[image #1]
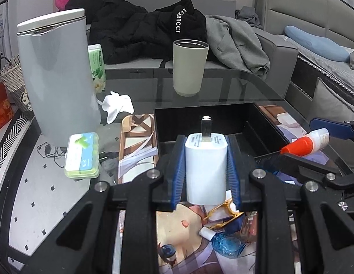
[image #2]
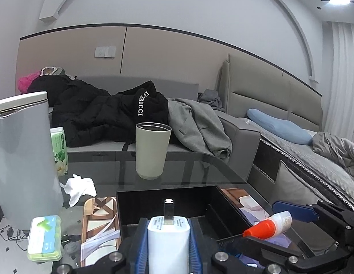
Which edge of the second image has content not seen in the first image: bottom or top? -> top
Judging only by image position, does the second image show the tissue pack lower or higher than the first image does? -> lower
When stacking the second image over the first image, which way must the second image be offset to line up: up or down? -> up
